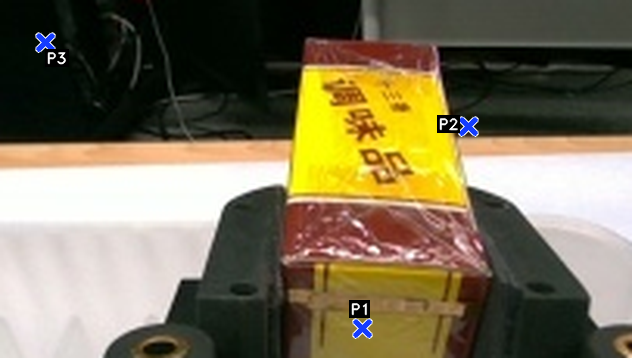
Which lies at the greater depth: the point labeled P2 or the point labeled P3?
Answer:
point labeled P2
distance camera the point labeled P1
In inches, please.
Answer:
3.3
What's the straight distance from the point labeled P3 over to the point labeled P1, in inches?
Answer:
59.9
